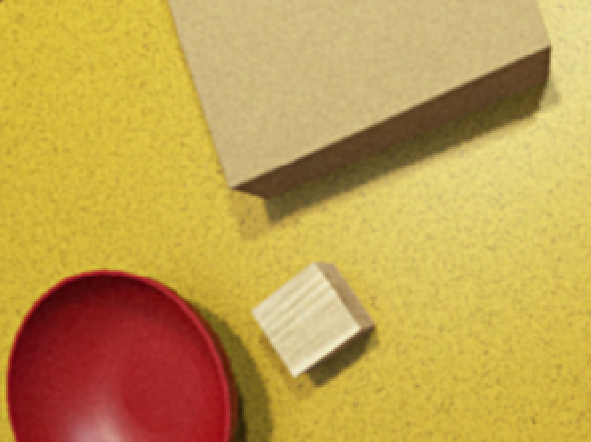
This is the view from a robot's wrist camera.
Prompt: For this image, is the camera closer to pixel (413, 54) or not, when compared with the bowl at (119, 399)?
A. No
B. Yes
Response: B

Prompt: Check whether pixel (22, 143) lies at a greater depth than the block at (312, 318).
A. No
B. Yes
Response: B

Prompt: Estimate depth: pixel (455, 219).
A. 0.334 meters
B. 0.493 meters
C. 0.226 meters
Response: A

Prompt: Of pixel (490, 82) and pixel (46, 169), which has the smaller depth?
A. pixel (490, 82)
B. pixel (46, 169)
Response: A

